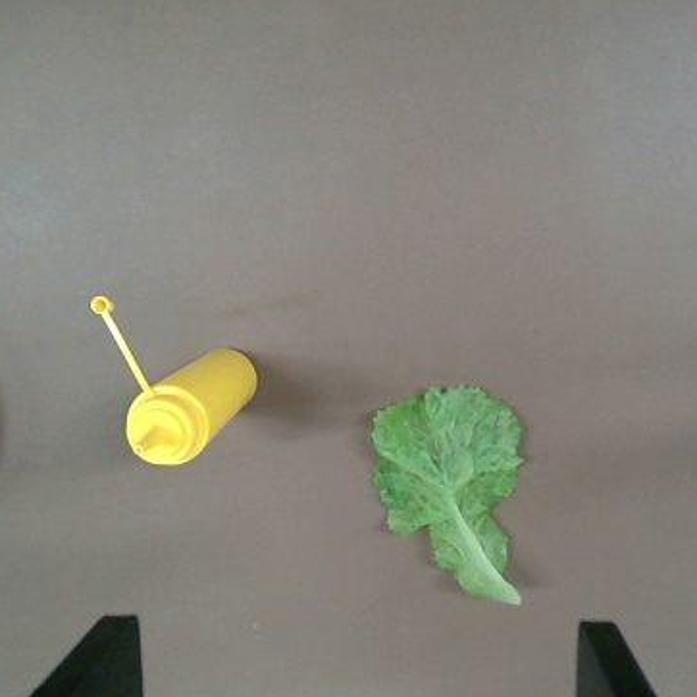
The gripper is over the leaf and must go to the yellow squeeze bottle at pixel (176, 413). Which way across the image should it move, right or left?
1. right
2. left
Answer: 2.
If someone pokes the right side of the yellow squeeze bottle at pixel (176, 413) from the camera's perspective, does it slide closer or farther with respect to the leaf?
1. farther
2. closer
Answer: 1.
